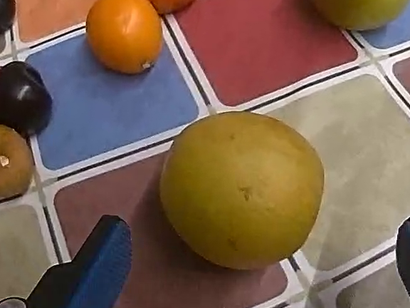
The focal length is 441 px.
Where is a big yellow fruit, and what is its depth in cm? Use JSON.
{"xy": [243, 189], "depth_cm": 11.2}
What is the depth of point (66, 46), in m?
0.191
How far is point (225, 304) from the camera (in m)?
0.134
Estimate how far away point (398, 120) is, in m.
0.178
